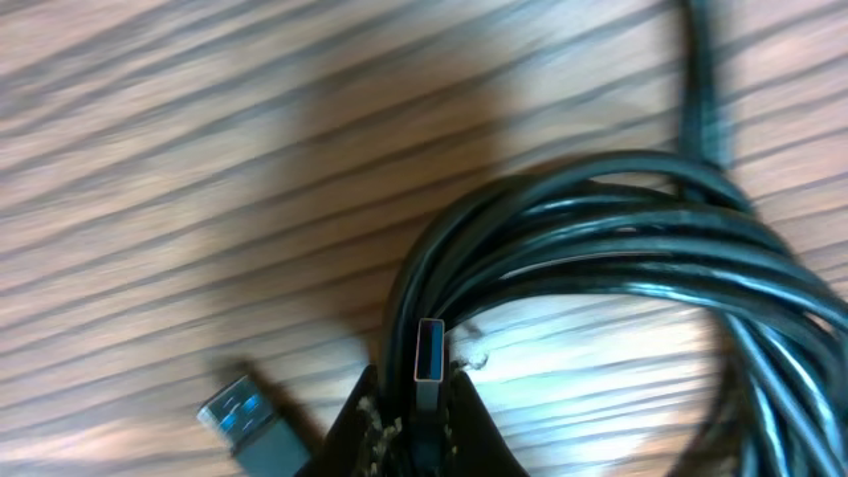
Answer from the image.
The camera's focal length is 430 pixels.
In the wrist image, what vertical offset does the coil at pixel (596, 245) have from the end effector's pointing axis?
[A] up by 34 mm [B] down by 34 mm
[A]

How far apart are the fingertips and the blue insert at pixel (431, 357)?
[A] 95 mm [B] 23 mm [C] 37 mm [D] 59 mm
[B]

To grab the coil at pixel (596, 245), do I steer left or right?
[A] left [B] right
[B]

